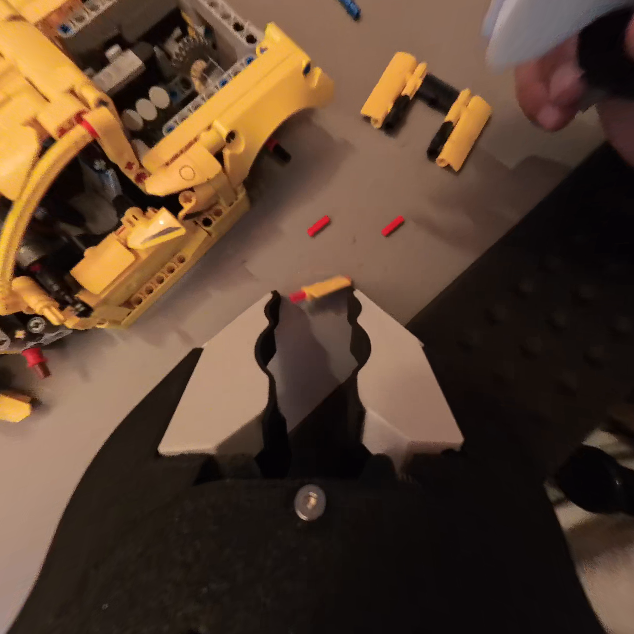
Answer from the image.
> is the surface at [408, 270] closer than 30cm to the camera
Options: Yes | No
Yes
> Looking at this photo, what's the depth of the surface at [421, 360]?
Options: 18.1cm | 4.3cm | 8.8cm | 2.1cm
8.8cm
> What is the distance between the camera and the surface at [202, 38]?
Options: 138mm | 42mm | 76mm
138mm
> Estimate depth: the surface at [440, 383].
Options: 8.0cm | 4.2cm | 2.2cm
8.0cm
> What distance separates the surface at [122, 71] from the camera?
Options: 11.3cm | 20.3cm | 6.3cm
11.3cm
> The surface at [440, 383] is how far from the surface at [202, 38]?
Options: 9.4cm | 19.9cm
19.9cm
